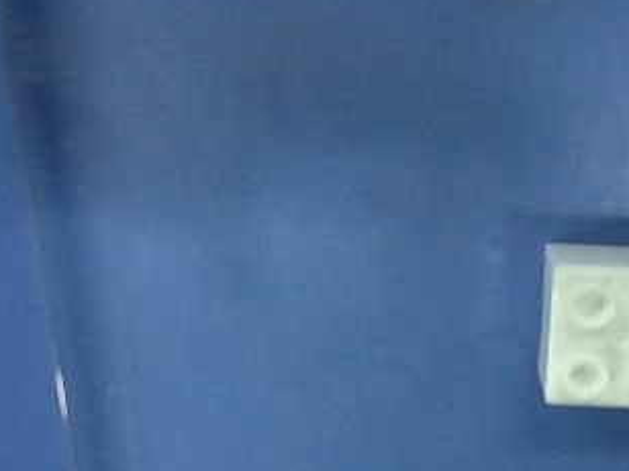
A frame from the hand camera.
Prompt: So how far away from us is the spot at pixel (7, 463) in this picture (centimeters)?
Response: Roughly 23.1 cm

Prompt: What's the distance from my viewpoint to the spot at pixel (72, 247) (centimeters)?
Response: Roughly 23.7 cm

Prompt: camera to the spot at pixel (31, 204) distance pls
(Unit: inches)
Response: Roughly 9.2 in

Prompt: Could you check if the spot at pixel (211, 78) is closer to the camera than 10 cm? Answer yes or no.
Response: No

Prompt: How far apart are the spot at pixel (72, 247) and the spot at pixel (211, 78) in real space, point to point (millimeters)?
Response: Roughly 55 mm

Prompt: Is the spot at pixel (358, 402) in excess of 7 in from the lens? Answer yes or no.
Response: Yes

